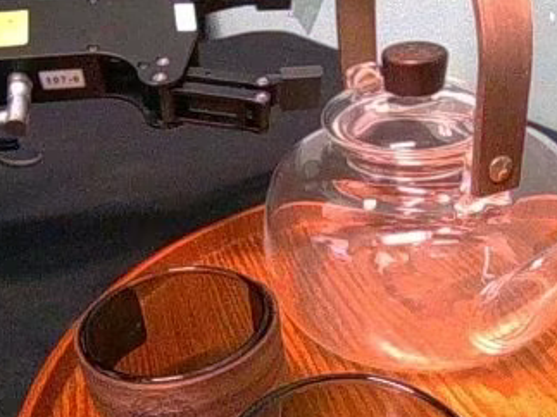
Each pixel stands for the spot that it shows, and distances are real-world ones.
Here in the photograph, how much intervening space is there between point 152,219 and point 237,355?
0.24 metres

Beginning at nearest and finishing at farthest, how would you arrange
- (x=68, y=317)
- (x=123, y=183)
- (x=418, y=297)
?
1. (x=418, y=297)
2. (x=68, y=317)
3. (x=123, y=183)

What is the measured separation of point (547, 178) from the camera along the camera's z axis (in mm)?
270

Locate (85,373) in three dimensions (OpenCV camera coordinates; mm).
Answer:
(-63, 54, 222)

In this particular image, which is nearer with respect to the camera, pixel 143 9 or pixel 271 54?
pixel 143 9

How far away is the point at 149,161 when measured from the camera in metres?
0.53

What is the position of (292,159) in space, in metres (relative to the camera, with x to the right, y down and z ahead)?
(0.007, -0.022, 0.315)

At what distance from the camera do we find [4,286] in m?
0.39

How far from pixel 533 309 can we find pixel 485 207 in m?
0.04

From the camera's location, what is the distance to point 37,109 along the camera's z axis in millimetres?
669

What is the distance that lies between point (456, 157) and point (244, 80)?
0.10 meters

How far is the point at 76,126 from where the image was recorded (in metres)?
0.61

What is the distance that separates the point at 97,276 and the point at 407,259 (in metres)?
0.20

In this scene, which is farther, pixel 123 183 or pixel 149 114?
pixel 123 183

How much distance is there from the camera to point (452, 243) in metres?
0.25

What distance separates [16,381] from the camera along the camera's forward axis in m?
0.32

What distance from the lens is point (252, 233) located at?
40.1 centimetres

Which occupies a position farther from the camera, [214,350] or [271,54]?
[271,54]

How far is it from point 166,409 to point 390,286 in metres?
0.10

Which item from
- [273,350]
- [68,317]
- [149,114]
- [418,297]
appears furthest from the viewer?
[68,317]

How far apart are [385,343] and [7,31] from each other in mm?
212

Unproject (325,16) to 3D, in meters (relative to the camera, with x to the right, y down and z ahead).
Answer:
(0.052, -0.209, 0.771)

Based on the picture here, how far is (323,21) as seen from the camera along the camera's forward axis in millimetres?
777
